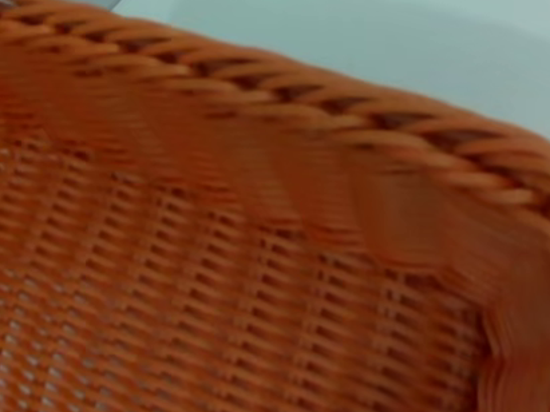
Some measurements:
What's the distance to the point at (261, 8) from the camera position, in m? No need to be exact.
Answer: 0.39 metres.
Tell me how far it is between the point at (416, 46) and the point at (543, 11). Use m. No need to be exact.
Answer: 0.05 metres.
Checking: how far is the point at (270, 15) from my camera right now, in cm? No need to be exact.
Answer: 38 centimetres.
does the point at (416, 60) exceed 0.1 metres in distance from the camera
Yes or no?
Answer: Yes.
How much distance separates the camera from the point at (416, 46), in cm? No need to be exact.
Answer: 32 centimetres.
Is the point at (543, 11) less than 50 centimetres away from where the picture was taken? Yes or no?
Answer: Yes.
